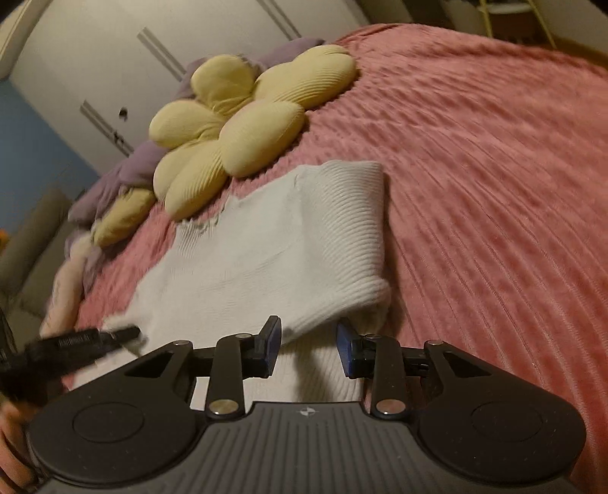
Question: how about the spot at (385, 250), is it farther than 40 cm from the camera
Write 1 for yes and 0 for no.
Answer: 0

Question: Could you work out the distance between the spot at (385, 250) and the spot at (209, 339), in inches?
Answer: 6.1 in

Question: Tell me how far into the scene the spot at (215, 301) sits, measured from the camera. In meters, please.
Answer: 0.266 m

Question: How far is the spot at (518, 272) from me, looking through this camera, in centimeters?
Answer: 11.9 cm

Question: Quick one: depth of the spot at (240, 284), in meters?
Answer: 0.256 m

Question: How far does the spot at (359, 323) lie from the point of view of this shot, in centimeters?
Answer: 13.9 cm

